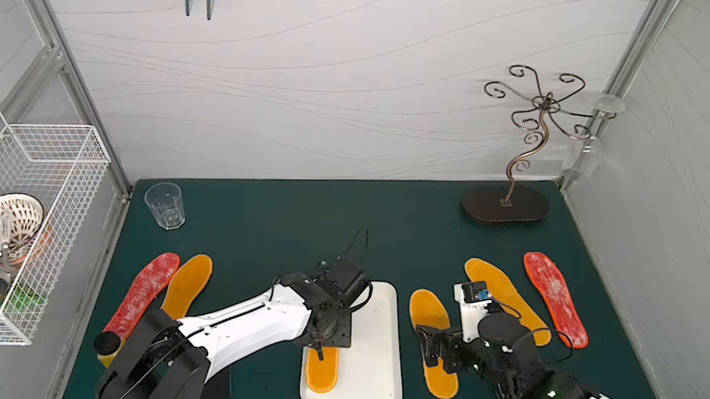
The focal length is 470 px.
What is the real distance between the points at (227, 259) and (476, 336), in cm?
59.2
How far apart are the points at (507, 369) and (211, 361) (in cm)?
40.0
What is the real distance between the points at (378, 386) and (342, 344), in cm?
14.8
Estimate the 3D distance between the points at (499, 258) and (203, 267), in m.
0.69
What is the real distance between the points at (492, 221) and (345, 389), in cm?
55.9
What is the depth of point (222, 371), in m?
0.53
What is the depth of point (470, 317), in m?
0.73
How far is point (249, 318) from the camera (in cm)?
55.4
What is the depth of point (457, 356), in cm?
74.3
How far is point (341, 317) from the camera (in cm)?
81.6
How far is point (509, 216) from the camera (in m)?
1.16
